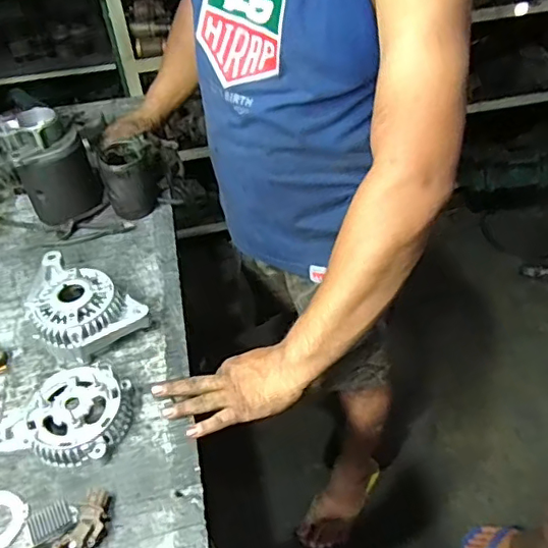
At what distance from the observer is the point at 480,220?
2202 millimetres

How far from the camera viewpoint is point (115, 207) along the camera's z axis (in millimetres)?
958

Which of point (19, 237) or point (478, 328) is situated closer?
point (19, 237)

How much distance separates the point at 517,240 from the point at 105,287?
70.67 inches

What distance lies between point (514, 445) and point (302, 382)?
112.7 centimetres

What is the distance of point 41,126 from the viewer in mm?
891

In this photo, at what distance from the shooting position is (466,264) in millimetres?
2058

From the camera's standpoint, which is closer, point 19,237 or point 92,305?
point 92,305

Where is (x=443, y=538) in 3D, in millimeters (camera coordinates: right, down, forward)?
(412, 643, 1400)

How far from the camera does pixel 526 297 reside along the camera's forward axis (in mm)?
2000

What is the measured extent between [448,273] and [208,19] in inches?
59.48

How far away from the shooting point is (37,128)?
0.89m

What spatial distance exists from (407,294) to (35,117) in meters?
1.41

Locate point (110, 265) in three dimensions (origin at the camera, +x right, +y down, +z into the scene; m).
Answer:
(-0.258, -0.014, 0.903)

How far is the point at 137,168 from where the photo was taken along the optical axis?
936mm

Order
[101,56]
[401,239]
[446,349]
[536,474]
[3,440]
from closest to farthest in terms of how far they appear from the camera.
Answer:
[401,239]
[3,440]
[536,474]
[446,349]
[101,56]

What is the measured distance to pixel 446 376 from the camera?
67.87 inches

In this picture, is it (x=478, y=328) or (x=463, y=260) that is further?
(x=463, y=260)

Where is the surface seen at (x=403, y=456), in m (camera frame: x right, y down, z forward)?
(0.353, 0.498, 1.565)

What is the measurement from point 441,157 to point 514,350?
51.61 inches

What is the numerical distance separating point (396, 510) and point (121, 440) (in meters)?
0.99

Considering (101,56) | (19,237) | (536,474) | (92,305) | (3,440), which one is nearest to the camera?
(3,440)

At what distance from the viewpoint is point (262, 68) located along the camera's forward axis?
0.76m
